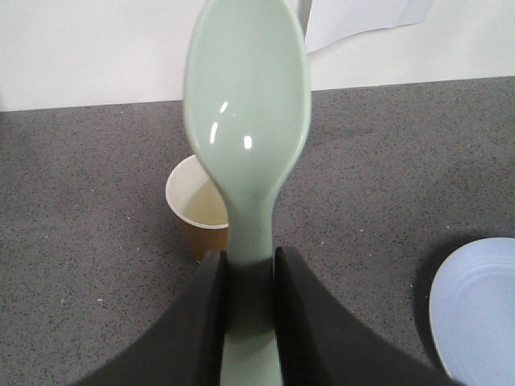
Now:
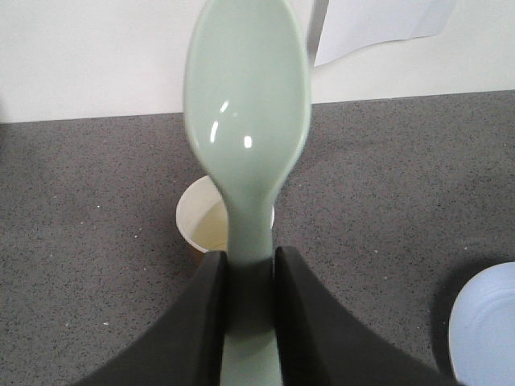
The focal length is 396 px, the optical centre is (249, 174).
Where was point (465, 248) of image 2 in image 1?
[447, 227]
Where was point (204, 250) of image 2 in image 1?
[196, 224]
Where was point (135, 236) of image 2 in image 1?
[128, 217]
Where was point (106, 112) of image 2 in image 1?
[100, 100]
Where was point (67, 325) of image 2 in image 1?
[63, 301]
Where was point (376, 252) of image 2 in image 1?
[361, 231]
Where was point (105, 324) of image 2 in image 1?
[99, 300]
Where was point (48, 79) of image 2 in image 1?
[42, 67]
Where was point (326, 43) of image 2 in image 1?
[312, 30]
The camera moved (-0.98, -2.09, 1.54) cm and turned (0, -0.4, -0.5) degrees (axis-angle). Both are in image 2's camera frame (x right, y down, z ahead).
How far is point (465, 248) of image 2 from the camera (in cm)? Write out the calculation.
Match in image 1: (447, 227)
Lens distortion: small
Without the rotation = (447, 227) rotated by (0, 0.4, 0.5) degrees = (450, 229)
Parallax in y = 229 − 248 = -19 px
Pixels from centre = 229 − 174 = 55 px
Depth = (focal length × move down − pixels from centre × move ahead) ÷ parallax = (396 × (-2.09) − 55 × 1.54) ÷ (-19) = (-827.64 − 84.7) ÷ (-19) = -912.34 ÷ (-19) = 48.0 cm
